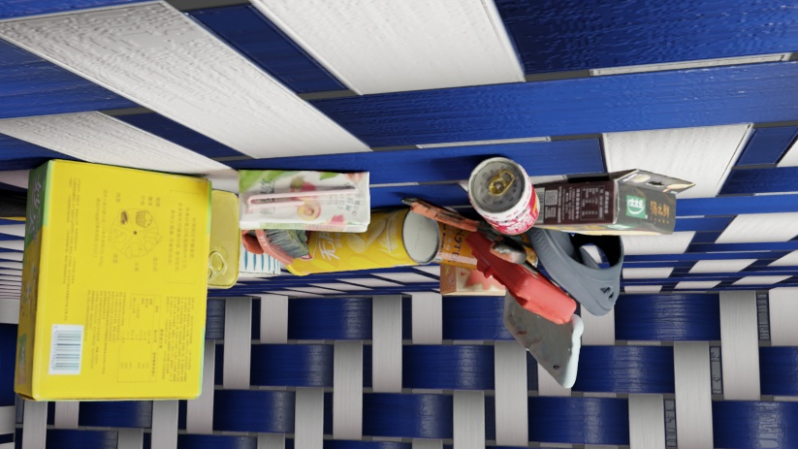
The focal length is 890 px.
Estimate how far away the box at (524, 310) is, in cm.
99.7
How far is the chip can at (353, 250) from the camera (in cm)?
110.6
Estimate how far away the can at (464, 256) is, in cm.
111.3
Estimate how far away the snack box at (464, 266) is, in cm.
118.4
